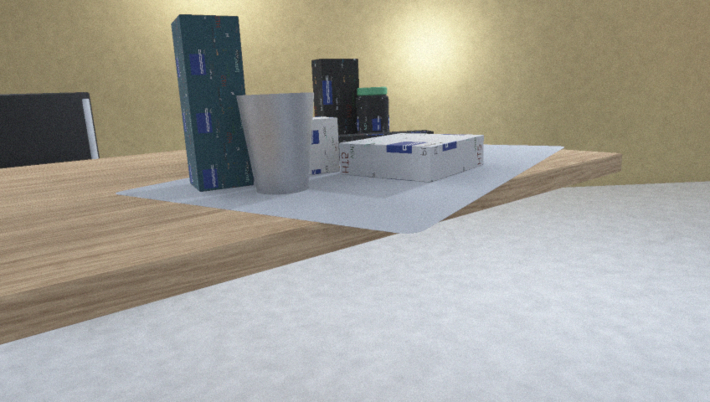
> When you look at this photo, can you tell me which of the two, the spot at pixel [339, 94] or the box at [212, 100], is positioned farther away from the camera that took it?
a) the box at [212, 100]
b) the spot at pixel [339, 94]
b
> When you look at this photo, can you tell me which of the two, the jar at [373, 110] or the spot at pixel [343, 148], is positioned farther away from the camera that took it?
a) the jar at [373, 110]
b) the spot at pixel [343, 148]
a
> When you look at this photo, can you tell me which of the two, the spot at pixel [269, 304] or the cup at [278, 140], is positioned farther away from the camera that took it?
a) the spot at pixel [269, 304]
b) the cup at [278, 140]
a
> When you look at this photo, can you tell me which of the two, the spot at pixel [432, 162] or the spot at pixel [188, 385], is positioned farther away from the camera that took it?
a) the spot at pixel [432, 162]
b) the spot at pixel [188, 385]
b
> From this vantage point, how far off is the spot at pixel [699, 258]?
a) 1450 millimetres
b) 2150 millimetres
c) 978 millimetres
b
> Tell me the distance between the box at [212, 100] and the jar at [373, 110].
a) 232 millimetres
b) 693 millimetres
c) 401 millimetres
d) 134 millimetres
c
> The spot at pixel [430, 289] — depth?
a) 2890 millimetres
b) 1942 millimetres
b
